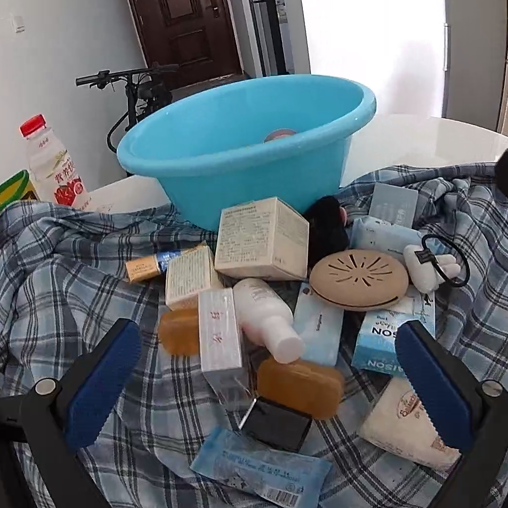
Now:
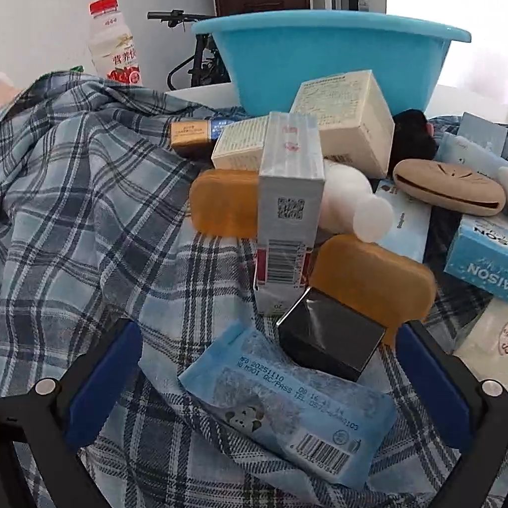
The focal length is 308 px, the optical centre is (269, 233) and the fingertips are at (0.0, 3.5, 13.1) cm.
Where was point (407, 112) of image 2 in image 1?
[321, 201]
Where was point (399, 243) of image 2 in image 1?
[318, 345]
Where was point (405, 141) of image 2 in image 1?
[319, 240]
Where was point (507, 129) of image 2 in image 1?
[418, 188]
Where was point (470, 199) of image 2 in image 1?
[370, 303]
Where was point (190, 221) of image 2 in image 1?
[163, 348]
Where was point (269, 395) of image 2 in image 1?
[244, 471]
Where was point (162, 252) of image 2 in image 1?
[150, 374]
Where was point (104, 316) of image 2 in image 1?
[127, 432]
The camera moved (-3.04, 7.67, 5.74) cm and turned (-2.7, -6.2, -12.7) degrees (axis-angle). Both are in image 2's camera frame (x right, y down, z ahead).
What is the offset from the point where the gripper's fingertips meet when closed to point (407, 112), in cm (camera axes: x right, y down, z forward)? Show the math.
Same point in image 1: (321, 201)
Lens distortion: too large to triangulate
Estimated depth ≈ 23.4 cm
Right of the camera ≈ 12.1 cm
Down from the camera ≈ -10.6 cm
From the fingertips = (right, down, depth) - fingertips = (12.1, -10.6, 23.4) - (0.0, 3.5, 13.1) = (12.1, -14.1, 10.3) cm
Is that point where the fingertips would close? no
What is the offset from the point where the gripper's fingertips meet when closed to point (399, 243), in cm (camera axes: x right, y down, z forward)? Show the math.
Same point in image 1: (318, 345)
Lens distortion: too large to triangulate
Estimated depth ≈ 16.0 cm
Right of the camera ≈ 7.2 cm
Down from the camera ≈ 0.6 cm
From the fingertips = (right, down, depth) - fingertips = (7.2, 0.6, 16.0) - (0.0, 3.5, 13.1) = (7.2, -2.9, 2.9) cm
Is that point where the fingertips would close? no
